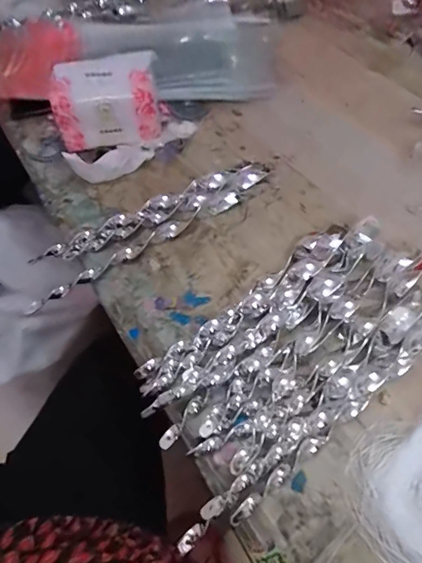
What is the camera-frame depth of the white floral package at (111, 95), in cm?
52.9
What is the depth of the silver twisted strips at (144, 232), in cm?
47.0
